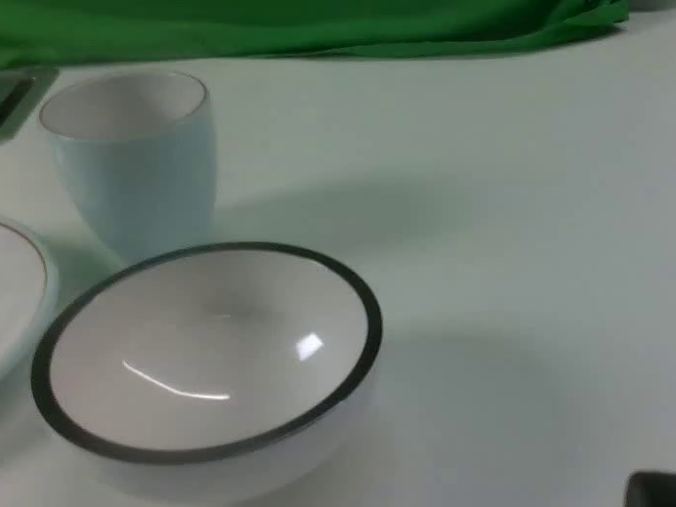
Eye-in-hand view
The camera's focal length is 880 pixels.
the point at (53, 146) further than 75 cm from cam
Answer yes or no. No
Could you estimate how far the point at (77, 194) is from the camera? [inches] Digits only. 15.8
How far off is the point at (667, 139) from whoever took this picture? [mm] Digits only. 491
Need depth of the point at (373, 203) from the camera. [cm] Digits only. 46.6
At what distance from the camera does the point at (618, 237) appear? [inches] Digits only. 16.4
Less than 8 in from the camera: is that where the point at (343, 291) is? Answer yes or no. No
